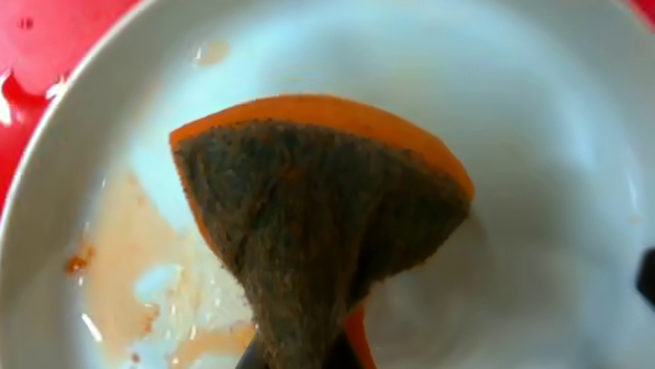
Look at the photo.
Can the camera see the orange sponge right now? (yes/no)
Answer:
yes
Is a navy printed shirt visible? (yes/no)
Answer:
no
